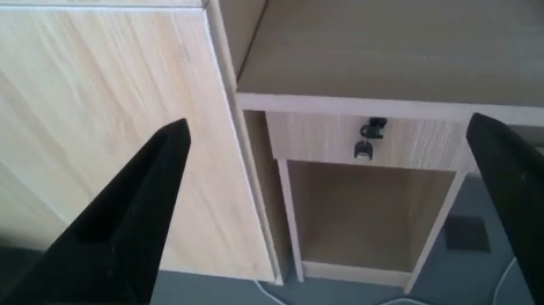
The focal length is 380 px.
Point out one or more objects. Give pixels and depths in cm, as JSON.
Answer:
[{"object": "drawer key", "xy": [365, 142], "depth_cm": 46.3}, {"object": "cabinet", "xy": [72, 127], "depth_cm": 52.1}]

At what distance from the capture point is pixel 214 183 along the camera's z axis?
0.575 metres

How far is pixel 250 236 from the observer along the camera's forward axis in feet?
2.283

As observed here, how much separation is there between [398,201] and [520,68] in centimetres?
52.8

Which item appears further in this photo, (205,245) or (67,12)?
(205,245)

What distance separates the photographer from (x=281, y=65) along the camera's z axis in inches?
17.93

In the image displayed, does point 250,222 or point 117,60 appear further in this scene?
point 250,222

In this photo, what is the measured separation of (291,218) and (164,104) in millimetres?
326

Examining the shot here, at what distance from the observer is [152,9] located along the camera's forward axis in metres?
0.364

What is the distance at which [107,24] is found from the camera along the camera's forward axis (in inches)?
15.17

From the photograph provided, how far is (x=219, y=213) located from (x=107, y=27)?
353mm

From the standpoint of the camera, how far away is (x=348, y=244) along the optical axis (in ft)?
2.830

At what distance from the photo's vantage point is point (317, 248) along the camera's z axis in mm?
864

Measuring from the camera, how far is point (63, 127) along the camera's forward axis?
20.64 inches

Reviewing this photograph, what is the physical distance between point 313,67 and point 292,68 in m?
0.025

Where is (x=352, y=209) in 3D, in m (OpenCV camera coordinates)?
(0.194, 0.137, 0.908)

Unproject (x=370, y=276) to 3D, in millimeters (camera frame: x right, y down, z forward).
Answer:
(228, 285, 867)

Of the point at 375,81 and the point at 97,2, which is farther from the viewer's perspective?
the point at 375,81
